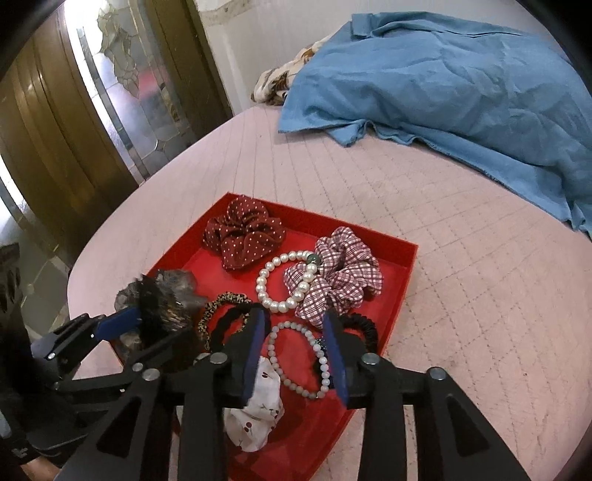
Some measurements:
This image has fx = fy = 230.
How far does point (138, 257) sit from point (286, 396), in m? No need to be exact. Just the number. 0.29
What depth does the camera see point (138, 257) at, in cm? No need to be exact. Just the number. 29
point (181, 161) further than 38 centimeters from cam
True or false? True.
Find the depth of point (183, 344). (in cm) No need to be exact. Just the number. 13
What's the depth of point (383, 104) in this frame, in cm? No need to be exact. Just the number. 35
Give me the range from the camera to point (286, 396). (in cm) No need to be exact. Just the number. 15
